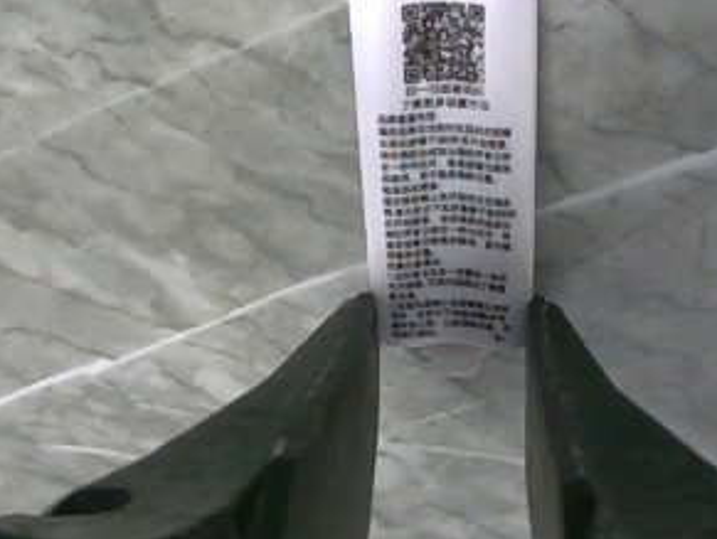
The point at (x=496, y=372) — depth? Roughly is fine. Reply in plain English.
Estimated at 16 centimeters.

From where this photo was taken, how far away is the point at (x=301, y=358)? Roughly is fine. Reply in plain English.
The camera is 12 centimeters from the point at (x=301, y=358).

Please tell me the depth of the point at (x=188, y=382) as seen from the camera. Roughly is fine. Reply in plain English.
About 17 centimeters.

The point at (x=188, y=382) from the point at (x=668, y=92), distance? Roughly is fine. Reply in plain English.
approx 9 centimeters

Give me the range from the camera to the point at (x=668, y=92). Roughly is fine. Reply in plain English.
About 13 centimeters.

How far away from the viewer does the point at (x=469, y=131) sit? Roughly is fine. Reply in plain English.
Close to 13 centimeters.

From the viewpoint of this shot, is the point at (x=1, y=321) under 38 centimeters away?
Yes

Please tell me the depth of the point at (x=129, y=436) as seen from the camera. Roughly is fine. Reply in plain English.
Estimated at 18 centimeters.

